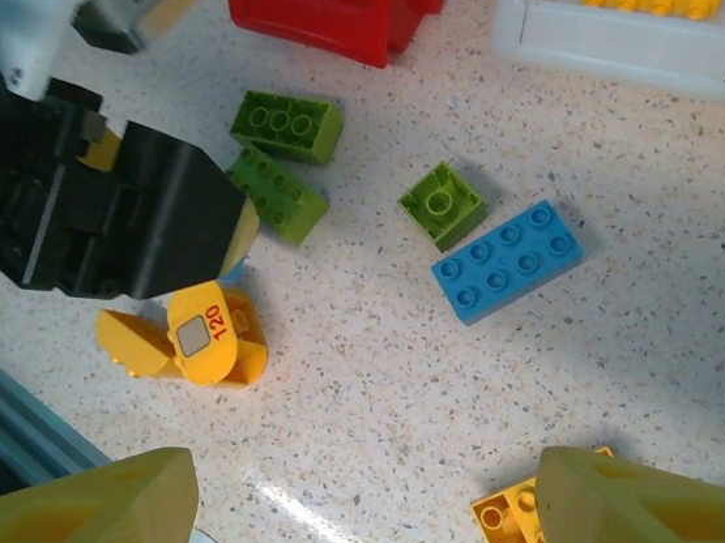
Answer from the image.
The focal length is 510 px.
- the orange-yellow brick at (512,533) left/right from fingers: 0.064 m right.
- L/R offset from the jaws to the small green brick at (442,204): 0.041 m right.
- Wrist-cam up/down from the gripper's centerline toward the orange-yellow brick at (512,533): Down.
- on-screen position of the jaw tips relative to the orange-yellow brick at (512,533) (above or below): Above.
